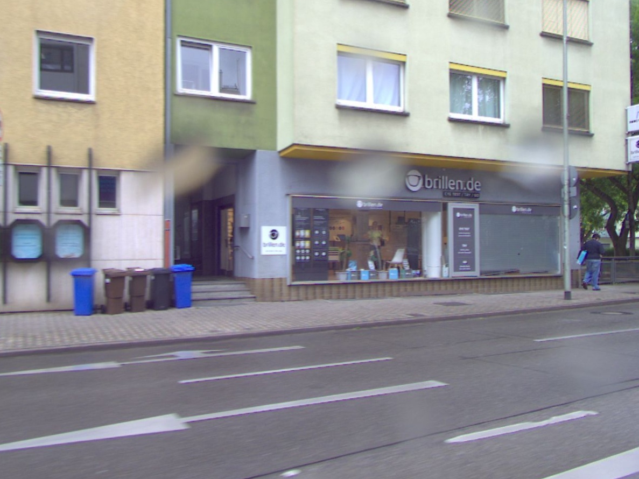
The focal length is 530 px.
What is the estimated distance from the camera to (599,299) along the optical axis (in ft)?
49.5

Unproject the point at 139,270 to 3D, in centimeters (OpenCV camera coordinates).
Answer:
(-402, 68, 1150)

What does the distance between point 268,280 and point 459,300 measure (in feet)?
16.2

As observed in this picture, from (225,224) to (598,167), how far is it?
40.5 ft

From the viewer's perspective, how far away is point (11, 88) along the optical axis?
10.8 metres

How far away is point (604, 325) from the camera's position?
10.1m

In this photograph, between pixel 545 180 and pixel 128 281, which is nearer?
pixel 128 281

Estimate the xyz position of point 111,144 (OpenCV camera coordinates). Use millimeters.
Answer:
(-4801, -2102, 11790)

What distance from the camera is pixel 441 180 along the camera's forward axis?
1638 cm

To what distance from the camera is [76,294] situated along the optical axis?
1083 cm

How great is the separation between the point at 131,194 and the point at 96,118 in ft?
5.94

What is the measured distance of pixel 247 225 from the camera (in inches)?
544

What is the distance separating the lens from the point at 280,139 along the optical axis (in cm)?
1345

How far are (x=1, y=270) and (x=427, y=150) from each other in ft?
36.1

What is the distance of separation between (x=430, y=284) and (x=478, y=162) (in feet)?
12.7

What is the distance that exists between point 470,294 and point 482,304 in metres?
2.42

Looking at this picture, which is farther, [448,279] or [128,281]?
[448,279]

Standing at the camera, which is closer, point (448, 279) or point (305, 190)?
point (305, 190)

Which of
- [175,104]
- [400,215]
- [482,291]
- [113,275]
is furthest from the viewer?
[400,215]

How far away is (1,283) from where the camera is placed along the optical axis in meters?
10.6

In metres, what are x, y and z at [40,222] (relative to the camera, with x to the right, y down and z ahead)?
(-6.01, -0.35, 10.91)

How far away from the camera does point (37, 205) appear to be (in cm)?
1130

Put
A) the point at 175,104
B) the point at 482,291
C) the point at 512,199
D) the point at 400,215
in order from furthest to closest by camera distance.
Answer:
the point at 400,215, the point at 512,199, the point at 482,291, the point at 175,104
